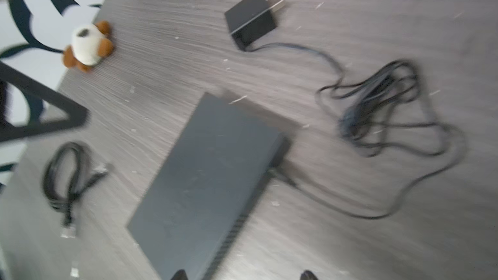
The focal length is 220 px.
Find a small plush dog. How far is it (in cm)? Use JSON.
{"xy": [92, 46], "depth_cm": 37.5}
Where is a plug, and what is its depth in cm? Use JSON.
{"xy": [251, 21], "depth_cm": 22.7}
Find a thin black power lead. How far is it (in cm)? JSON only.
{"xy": [394, 86], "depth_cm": 17.4}
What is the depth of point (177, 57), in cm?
30.4
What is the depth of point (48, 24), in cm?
46.4
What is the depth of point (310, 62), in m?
0.21
